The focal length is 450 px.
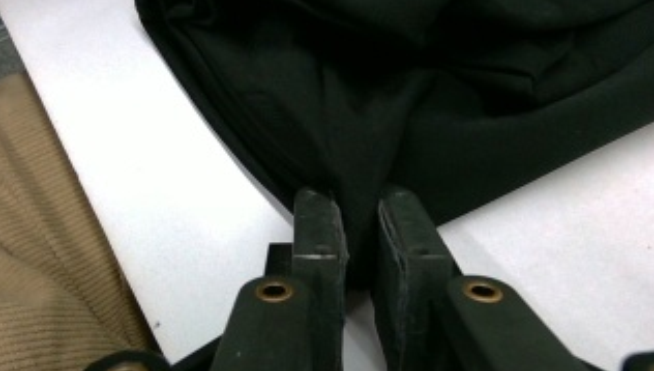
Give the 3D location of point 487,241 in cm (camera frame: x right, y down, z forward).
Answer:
(3.4, 1.2, 9.5)

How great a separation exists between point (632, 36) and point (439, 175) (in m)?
0.081

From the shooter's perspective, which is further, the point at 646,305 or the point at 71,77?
the point at 71,77

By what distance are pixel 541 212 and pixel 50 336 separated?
188mm

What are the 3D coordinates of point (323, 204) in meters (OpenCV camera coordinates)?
(-0.001, 0.004, 0.095)

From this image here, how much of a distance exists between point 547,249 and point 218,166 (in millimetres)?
85

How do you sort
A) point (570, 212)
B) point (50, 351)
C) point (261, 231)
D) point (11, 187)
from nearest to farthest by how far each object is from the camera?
point (261, 231), point (570, 212), point (50, 351), point (11, 187)

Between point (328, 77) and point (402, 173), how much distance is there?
3.9 centimetres

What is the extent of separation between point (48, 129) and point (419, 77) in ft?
0.698

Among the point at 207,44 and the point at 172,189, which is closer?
the point at 172,189

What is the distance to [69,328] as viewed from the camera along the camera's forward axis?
18.7cm

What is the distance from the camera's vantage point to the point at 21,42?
15.1 cm

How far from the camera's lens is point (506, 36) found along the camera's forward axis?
0.135m

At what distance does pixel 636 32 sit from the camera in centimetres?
13.6

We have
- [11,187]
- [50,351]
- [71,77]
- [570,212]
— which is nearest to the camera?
[570,212]

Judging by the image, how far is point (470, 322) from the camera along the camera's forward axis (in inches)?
2.45

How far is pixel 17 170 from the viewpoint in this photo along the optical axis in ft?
0.756

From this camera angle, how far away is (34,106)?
248mm

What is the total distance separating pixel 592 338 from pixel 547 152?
0.044m

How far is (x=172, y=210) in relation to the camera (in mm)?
104

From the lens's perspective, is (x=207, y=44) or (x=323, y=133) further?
(x=207, y=44)

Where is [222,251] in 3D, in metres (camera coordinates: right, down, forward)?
(-0.022, 0.014, 0.094)

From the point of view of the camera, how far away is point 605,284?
109mm
